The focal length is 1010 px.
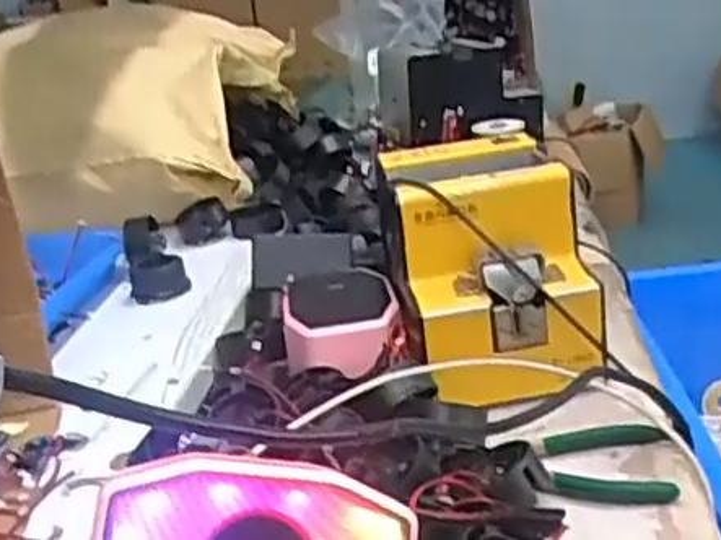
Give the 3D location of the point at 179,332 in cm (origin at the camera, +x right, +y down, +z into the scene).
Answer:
(-14.6, 5.1, 81.5)

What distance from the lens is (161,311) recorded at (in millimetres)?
857

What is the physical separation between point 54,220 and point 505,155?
511mm

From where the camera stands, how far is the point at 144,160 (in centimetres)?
101.8

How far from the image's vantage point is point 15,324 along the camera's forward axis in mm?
687

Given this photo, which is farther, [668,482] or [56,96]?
[56,96]

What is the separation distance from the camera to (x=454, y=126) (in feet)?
3.807

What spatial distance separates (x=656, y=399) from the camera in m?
0.622

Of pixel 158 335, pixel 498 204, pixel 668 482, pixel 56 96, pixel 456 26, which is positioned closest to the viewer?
pixel 668 482

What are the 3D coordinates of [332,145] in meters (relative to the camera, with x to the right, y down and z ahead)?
(-0.033, -0.148, 1.196)

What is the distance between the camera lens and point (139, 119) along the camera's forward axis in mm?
1044

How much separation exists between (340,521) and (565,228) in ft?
1.067

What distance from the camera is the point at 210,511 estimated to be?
448 millimetres

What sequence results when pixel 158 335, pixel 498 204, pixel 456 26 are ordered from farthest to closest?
pixel 456 26 → pixel 158 335 → pixel 498 204

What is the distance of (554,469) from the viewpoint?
0.610 meters

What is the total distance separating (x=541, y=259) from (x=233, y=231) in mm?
416

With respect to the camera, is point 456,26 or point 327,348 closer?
point 327,348

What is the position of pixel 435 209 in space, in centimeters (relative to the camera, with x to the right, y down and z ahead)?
(5.2, -4.2, 69.4)

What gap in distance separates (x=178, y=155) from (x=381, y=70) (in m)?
0.402

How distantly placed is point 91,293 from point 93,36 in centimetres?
38.9

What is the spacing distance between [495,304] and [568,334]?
0.171 ft

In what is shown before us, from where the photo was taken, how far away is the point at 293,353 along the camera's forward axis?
0.717 metres

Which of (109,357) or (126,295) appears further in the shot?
(126,295)
